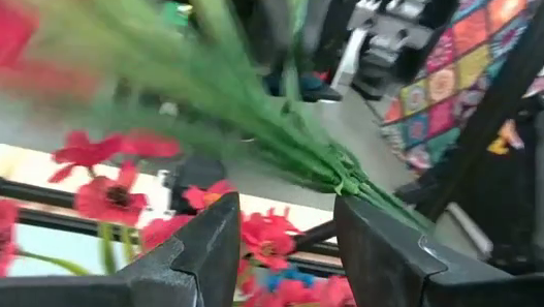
1. Quick check: how far is the spot at 387,150 from the spot at 373,212?
A: 342cm B: 229cm C: 154cm D: 103cm
A
2. Quick check: how far is the spot at 485,209 from the spot at 358,211?
A: 264cm B: 423cm
A
3. Quick check: how far is the spot at 507,37 from the spot at 498,16?
A: 22cm B: 47cm
A
4. Estimate the camera's range to the spot at 507,37.
A: 908cm B: 245cm C: 1747cm D: 472cm
B
